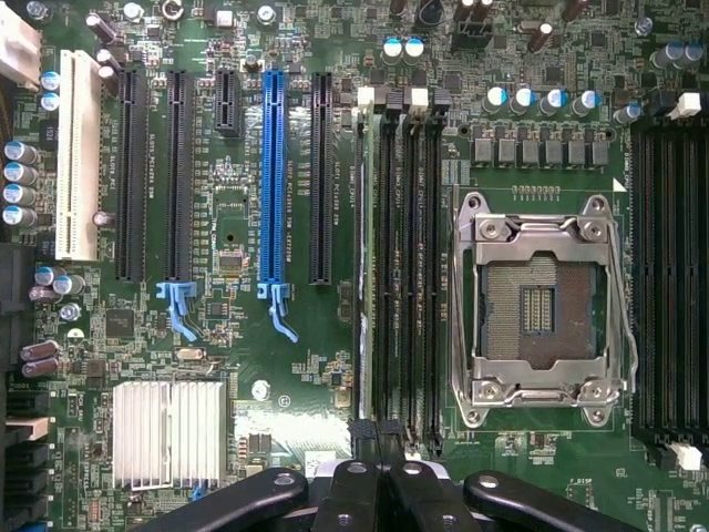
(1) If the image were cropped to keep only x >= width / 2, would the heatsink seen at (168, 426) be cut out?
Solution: yes
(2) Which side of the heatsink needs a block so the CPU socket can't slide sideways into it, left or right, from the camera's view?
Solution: right
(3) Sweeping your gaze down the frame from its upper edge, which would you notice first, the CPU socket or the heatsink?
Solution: the CPU socket
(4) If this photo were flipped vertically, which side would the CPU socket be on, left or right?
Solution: right
